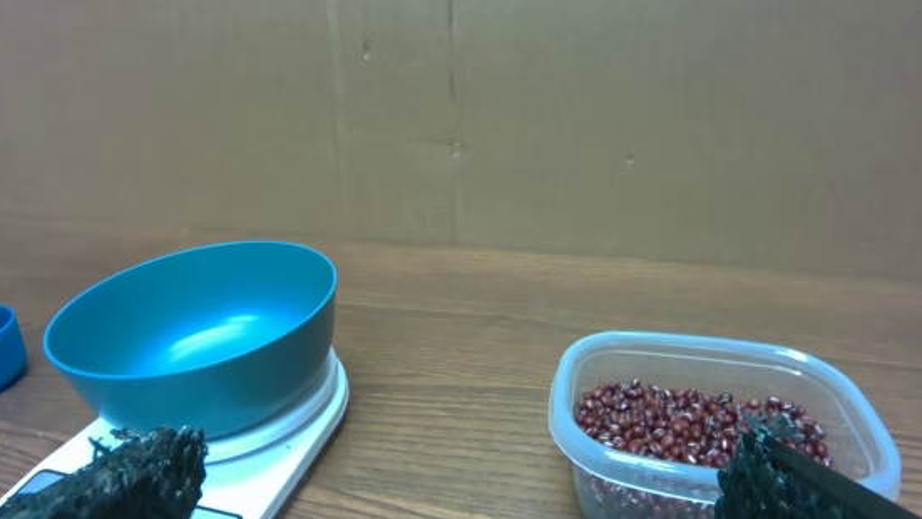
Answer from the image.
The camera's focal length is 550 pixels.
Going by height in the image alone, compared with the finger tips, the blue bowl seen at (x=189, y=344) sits higher.
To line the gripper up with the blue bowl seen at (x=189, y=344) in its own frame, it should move 0.207 m left and 0.150 m down.
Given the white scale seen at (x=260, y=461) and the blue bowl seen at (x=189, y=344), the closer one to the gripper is the white scale.
